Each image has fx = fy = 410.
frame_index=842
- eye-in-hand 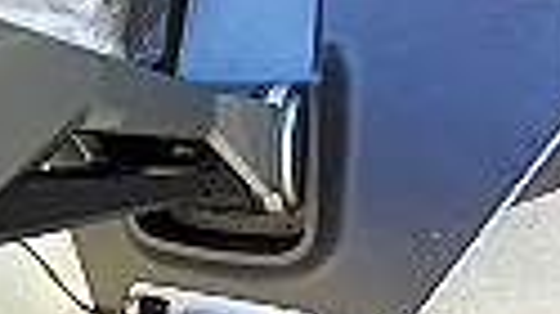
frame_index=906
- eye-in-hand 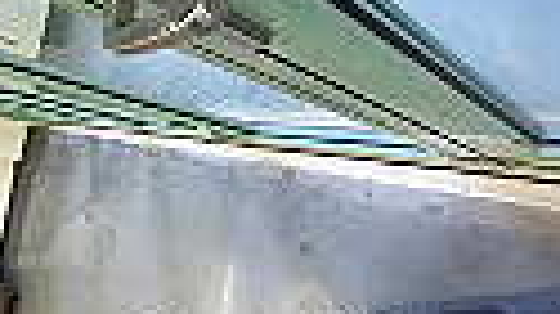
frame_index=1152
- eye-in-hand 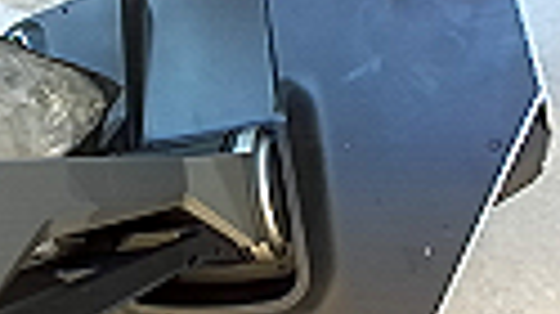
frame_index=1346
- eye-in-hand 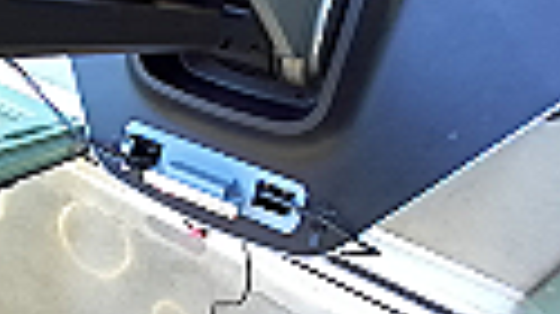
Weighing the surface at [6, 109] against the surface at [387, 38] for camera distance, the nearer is the surface at [387, 38].
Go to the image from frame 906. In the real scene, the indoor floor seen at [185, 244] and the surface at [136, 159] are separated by 76.0 centimeters, point to point.
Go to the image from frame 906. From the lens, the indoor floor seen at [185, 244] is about 189.8 centimeters away.
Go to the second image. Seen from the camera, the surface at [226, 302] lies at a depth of 163.8 centimeters.
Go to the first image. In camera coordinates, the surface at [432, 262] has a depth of 36.4 centimeters.
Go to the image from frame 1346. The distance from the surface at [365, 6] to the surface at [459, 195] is 39.9 centimeters.
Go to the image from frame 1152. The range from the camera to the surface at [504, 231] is 61.6 centimeters.
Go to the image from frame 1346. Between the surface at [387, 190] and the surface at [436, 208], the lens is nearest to the surface at [387, 190].
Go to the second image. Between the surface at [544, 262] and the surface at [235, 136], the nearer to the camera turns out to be the surface at [544, 262].
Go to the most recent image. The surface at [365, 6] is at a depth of 34.8 centimeters.
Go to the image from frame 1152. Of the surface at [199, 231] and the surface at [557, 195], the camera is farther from the surface at [557, 195].
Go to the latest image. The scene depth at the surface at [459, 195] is 64.0 centimeters.
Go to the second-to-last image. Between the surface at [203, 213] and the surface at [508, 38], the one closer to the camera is the surface at [203, 213].
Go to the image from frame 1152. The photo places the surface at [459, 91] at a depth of 36.8 centimeters.
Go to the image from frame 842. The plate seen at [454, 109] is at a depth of 37.2 centimeters.
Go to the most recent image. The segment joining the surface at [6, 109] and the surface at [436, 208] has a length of 97.2 centimeters.
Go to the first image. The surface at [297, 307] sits 40.2 centimeters from the camera.
